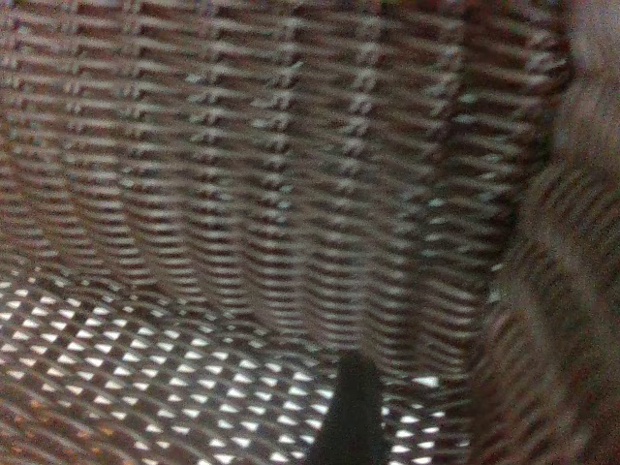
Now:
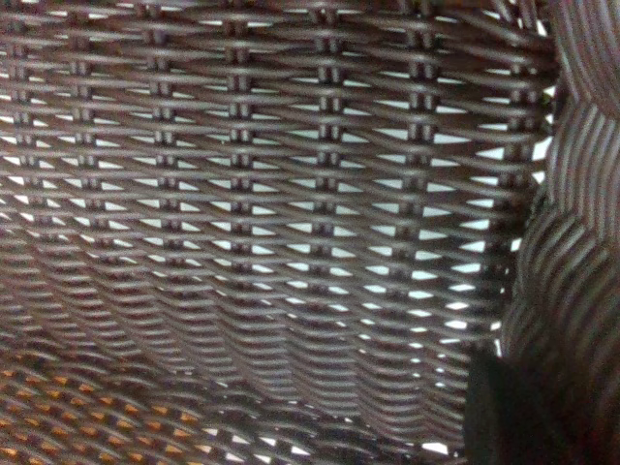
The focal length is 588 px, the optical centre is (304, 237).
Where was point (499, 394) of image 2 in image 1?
on the gripper
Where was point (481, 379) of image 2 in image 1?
on the gripper
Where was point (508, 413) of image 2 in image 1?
on the gripper
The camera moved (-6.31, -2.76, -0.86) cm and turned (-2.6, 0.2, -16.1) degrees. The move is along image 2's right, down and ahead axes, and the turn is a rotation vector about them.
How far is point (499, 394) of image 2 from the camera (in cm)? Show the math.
In image 1: it moves with the camera, so can't triangulate
Depth ≈ 10.4 cm
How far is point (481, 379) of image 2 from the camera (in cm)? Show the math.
In image 1: it moves with the camera, so can't triangulate
Depth ≈ 11.4 cm
